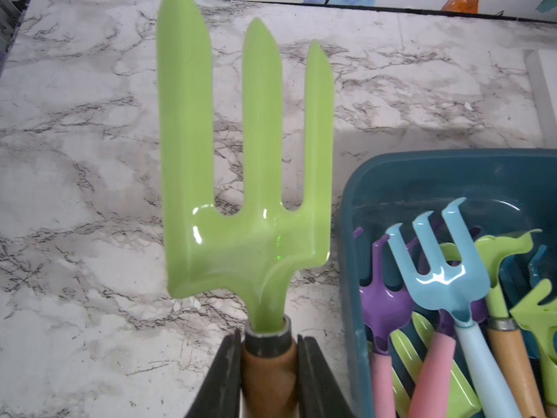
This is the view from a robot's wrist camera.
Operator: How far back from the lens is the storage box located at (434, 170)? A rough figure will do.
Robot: Around 22 centimeters.
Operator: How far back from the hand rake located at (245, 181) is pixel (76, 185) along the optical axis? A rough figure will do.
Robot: Around 16 centimeters.
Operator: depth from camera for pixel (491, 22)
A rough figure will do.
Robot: Around 36 centimeters.
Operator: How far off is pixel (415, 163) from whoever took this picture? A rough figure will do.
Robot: Around 21 centimeters.
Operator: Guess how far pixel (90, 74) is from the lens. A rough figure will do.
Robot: Around 28 centimeters.
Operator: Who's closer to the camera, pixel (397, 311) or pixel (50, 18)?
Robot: Pixel (397, 311).
